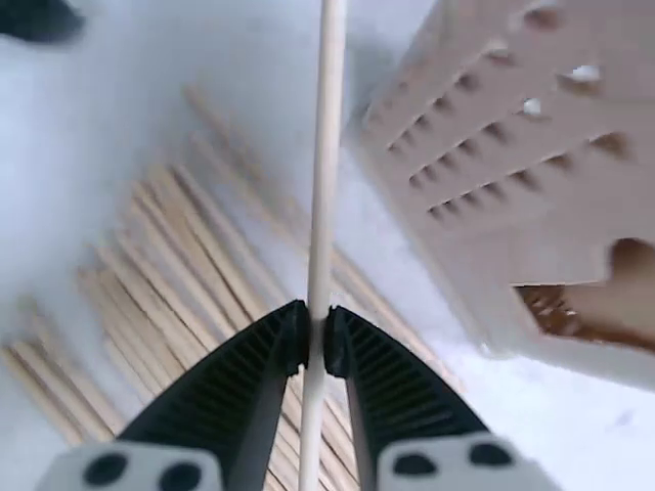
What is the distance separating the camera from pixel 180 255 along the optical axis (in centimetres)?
20.3

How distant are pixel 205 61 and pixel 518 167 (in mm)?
147

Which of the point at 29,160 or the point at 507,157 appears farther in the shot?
the point at 29,160

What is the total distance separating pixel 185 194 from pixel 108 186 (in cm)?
3.1

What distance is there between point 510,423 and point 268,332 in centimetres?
16.3

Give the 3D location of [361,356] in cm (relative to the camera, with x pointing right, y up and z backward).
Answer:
(0.6, -2.6, -10.9)

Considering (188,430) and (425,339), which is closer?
(188,430)

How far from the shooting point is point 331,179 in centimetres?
12.6

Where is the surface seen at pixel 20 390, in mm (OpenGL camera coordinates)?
(-129, -59, -189)

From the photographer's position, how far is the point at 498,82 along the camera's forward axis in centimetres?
11.7

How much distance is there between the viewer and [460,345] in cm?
22.5

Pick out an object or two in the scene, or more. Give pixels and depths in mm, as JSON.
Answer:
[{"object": "basket", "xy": [532, 153], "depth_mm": 121}]

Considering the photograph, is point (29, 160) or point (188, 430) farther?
point (29, 160)

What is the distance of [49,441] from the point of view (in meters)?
0.190

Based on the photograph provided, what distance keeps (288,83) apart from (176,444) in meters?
0.173

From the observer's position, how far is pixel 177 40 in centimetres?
20.5

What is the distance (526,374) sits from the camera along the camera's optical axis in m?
0.230

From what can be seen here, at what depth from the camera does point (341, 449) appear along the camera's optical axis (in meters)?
0.210
